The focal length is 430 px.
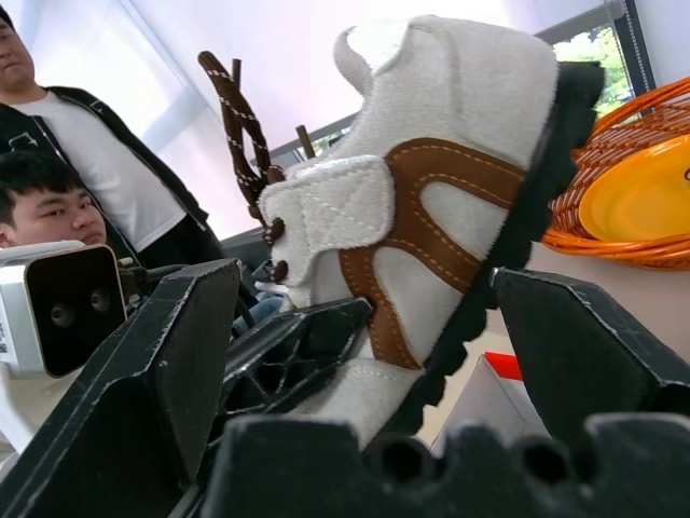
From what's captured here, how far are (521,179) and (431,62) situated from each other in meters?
0.040

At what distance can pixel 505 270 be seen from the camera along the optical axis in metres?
0.105

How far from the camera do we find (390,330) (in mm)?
122

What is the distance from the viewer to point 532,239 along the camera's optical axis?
0.126 m

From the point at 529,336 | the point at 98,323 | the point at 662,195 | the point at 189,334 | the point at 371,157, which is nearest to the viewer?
the point at 189,334

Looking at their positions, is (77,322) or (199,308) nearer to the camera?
(199,308)

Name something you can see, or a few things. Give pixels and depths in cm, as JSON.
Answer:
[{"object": "shoe", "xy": [432, 182], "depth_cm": 11.7}]

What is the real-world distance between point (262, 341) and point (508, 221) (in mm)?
78

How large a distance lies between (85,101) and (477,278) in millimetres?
1121

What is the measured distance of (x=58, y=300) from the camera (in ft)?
0.435

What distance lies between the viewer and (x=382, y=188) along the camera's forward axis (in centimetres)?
11.6

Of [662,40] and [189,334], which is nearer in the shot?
[189,334]

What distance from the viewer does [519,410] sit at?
1.021 ft

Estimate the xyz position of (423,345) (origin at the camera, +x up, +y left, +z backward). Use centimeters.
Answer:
(-2.5, -2.4, -12.4)

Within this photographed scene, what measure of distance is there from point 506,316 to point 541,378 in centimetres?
1.9

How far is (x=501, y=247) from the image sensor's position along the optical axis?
0.124 m

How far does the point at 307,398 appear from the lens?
119 mm

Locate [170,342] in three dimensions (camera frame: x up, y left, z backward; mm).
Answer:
(-13, 25, -64)
